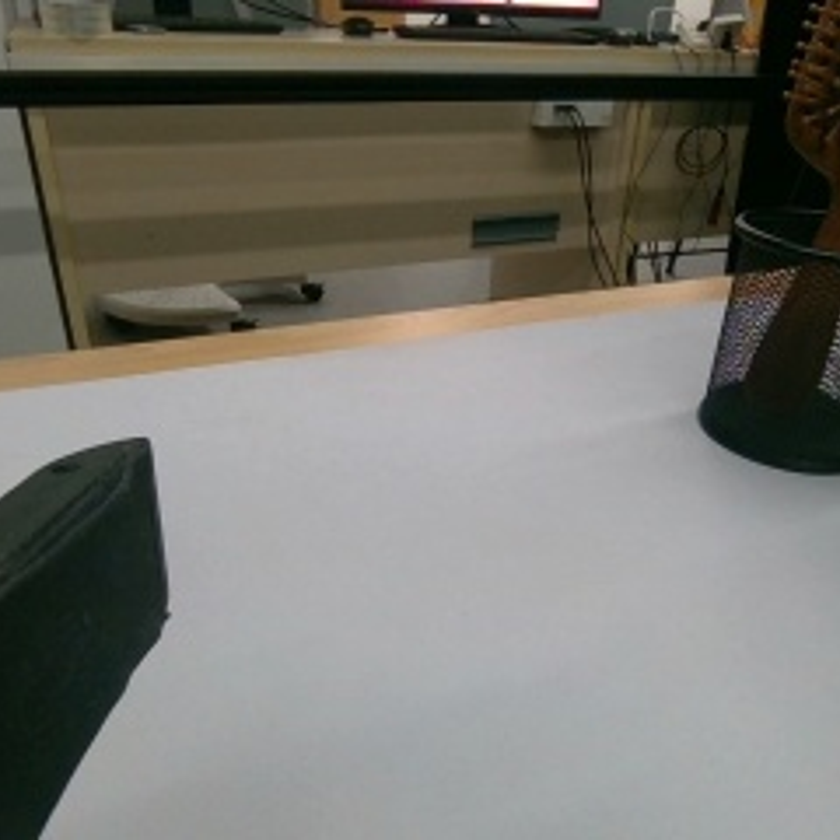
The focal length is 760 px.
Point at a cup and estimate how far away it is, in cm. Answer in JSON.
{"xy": [827, 309], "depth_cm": 30.6}
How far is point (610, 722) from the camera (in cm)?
21.4
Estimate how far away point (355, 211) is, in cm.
147.7
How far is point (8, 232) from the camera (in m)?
1.20
